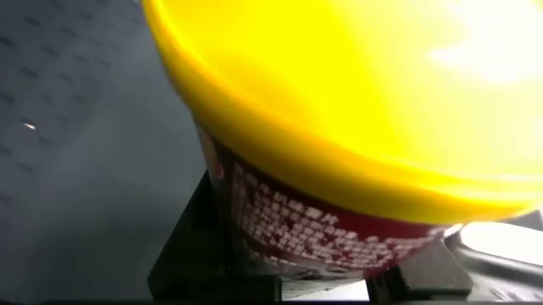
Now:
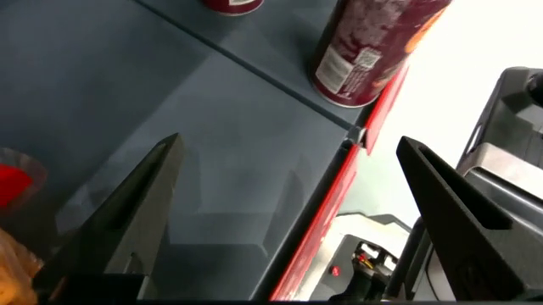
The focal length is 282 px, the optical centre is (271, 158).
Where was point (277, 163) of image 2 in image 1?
out of view
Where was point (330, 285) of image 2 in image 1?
out of view
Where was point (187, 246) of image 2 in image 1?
out of view
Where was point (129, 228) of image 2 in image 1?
on the gripper
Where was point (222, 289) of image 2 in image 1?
out of view
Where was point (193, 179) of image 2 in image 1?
out of view
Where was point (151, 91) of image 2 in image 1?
out of view
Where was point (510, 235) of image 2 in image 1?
on the gripper
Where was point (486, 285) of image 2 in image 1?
on the gripper
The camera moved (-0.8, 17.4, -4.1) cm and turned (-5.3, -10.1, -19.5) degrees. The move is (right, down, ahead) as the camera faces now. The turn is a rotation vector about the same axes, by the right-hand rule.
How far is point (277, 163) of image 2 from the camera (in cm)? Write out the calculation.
In image 1: out of view, so can't triangulate
Depth ≈ 20.9 cm
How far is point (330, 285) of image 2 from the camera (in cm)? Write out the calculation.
In image 1: out of view, so can't triangulate
Depth ≈ 92.9 cm
